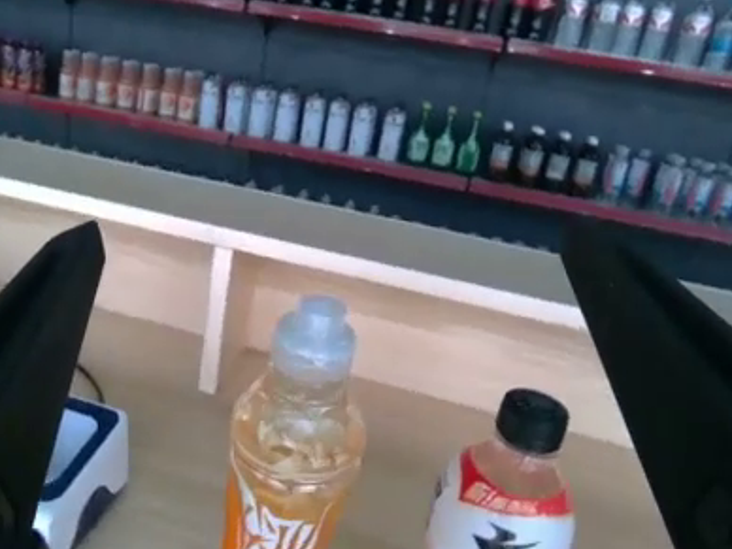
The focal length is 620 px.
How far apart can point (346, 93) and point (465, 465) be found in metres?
1.998

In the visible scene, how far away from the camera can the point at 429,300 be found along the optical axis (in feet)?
2.002

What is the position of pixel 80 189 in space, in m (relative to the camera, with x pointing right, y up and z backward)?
(-0.275, 0.081, -0.564)

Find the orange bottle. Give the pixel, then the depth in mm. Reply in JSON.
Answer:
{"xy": [295, 453], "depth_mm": 277}

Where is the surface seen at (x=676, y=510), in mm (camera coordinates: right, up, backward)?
(44, -34, -95)

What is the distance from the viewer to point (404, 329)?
627 millimetres

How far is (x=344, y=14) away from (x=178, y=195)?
4.749ft

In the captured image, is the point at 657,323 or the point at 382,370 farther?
the point at 382,370

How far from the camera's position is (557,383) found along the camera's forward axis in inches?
24.55

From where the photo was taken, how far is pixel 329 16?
1.857 metres

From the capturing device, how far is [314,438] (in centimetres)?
27.8

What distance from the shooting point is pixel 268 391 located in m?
0.287

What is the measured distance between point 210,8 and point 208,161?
531mm

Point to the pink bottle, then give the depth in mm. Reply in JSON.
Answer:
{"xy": [502, 510], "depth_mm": 270}

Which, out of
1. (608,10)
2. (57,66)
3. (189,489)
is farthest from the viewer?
(57,66)

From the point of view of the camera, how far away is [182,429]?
53.5 centimetres

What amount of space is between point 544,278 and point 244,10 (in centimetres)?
166.3

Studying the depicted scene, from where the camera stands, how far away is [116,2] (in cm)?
212.6

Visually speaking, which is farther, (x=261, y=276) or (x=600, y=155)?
(x=600, y=155)
